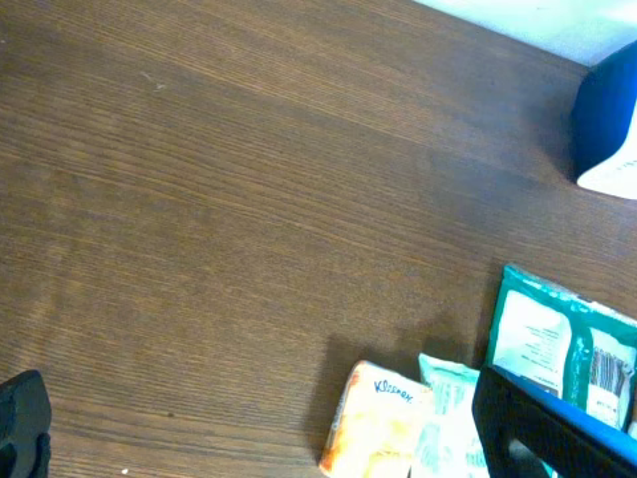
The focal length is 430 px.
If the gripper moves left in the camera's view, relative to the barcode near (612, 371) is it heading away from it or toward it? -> Away from it.
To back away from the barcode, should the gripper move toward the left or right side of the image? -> Left.
